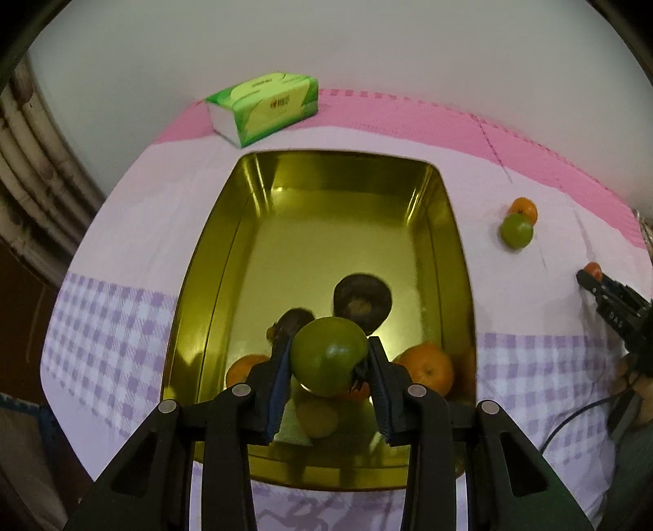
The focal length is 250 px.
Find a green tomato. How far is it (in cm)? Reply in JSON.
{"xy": [329, 362], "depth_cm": 9.6}
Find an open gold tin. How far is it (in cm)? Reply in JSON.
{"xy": [347, 213], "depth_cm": 22.1}
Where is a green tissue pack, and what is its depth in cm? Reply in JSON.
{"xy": [265, 106], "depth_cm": 25.0}
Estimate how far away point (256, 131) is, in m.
0.270
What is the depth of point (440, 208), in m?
0.180
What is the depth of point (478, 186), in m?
0.247
